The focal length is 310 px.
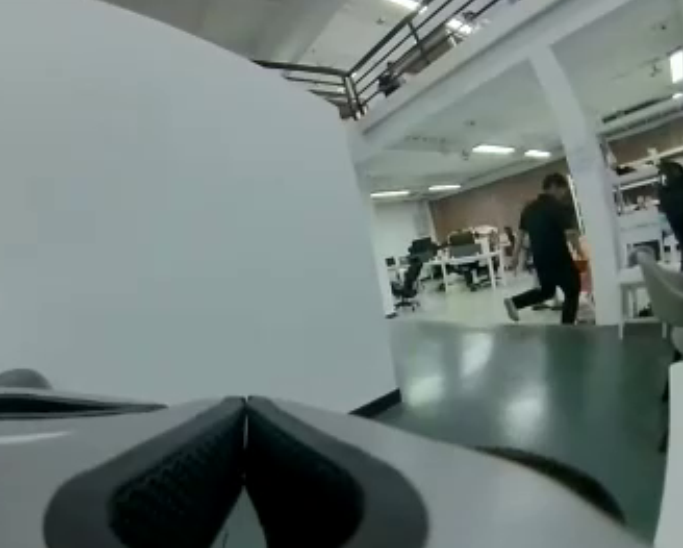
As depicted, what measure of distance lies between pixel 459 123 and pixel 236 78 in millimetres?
3834

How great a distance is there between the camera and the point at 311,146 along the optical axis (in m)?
1.849

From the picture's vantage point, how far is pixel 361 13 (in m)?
5.247

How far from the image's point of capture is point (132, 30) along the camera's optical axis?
3.883 feet

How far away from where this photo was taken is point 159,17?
395.8cm

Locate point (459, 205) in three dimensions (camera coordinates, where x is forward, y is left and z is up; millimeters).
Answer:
(8191, -3086, 1711)

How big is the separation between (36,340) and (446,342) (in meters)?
3.446

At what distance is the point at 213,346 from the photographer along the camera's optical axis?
1.442 metres

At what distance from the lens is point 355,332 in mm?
1967

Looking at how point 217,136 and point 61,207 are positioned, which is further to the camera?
point 217,136

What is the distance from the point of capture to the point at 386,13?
210.33 inches

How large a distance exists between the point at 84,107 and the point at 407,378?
2887mm

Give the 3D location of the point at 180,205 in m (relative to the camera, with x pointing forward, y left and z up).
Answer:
(1.349, 0.770, 0.332)

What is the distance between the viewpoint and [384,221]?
760.8 cm

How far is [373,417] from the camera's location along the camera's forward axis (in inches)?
79.14

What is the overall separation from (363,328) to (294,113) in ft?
4.616

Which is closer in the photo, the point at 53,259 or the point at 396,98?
the point at 53,259

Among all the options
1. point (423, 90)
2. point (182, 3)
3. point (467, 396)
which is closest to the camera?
point (467, 396)

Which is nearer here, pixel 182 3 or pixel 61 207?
pixel 61 207

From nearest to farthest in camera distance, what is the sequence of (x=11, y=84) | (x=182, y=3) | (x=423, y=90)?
(x=11, y=84) < (x=423, y=90) < (x=182, y=3)

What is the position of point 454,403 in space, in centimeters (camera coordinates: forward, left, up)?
(203.7, -75.5, -82.6)

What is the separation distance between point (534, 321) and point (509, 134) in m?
3.441

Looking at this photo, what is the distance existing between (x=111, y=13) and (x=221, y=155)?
1140 millimetres
